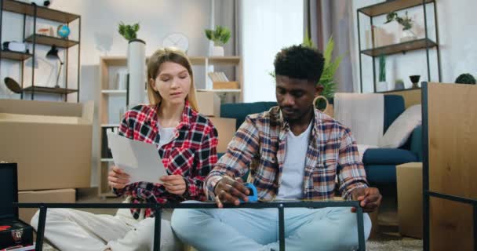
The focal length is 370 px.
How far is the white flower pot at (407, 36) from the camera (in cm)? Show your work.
Edges: (399, 37), (416, 37)
Real span ≈ 14.2 cm
Span in the image = 416 - 399 = 17 px
Depth = focal length × real span / span in the image = 370 × 14.2 / 17 = 309.1 cm
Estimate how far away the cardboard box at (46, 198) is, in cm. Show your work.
Edges: (18, 201), (76, 198)
Real span ≈ 30.1 cm
Span in the image = √((76 - 18)² + (201 - 198)²) = 58 px
Depth = focal length × real span / span in the image = 370 × 30.1 / 58 = 192.0 cm
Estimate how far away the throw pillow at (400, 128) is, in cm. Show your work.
Edges: (420, 104), (381, 147)
Real span ≈ 37.9 cm
Span in the image = √((420 - 381)² + (147 - 104)²) = 58 px
Depth = focal length × real span / span in the image = 370 × 37.9 / 58 = 241.8 cm
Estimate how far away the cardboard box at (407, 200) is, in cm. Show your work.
Edges: (409, 162), (409, 236)
Real span ≈ 34.7 cm
Span in the image = 236 - 162 = 74 px
Depth = focal length × real span / span in the image = 370 × 34.7 / 74 = 173.5 cm
